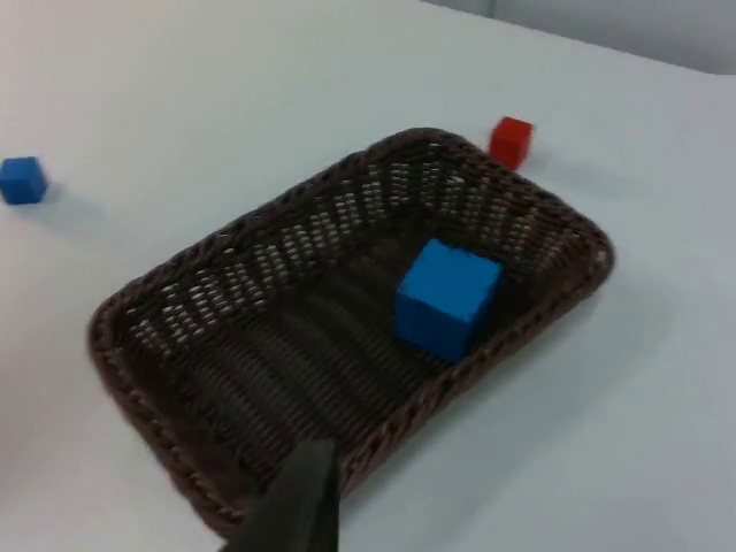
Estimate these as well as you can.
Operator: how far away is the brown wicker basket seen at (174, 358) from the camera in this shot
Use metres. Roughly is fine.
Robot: 0.46 metres
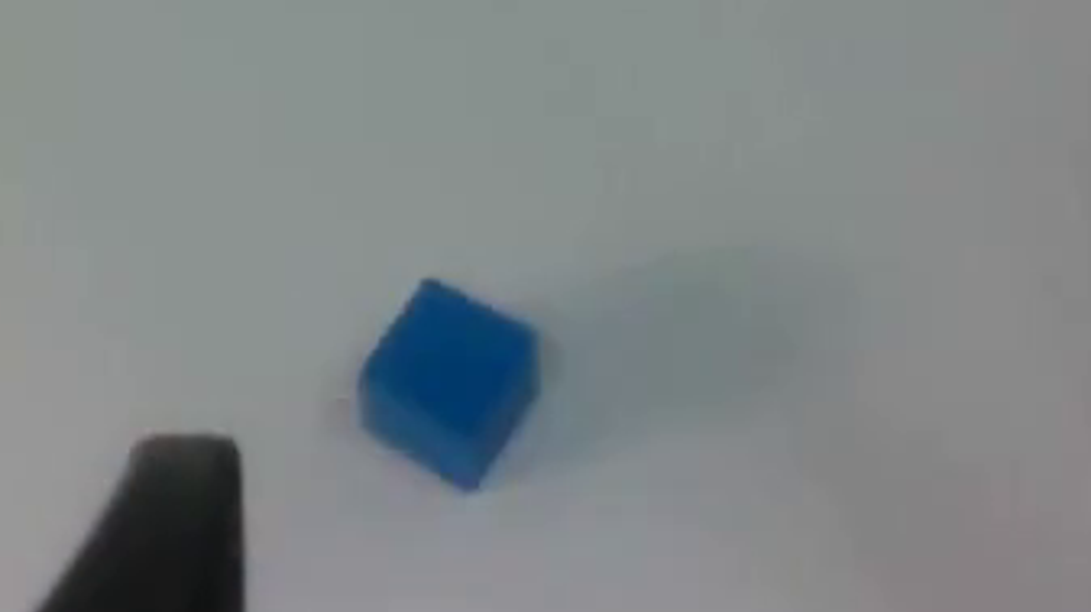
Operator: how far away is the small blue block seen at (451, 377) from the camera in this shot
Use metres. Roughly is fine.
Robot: 0.42 metres
